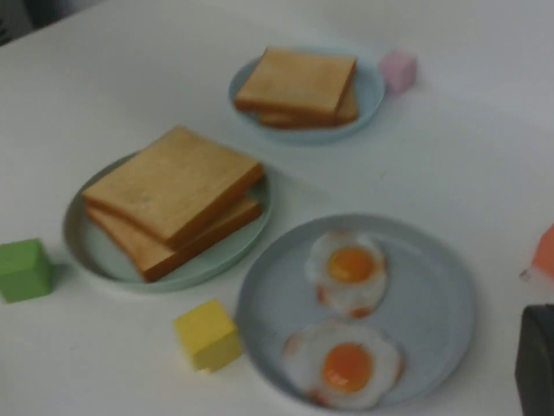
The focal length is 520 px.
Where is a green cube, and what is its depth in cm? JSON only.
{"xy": [21, 273], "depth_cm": 41.4}
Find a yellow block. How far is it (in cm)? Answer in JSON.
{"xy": [205, 327], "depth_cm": 37.7}
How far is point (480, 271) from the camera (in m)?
0.459
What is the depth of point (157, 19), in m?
0.797
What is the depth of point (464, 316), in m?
0.415
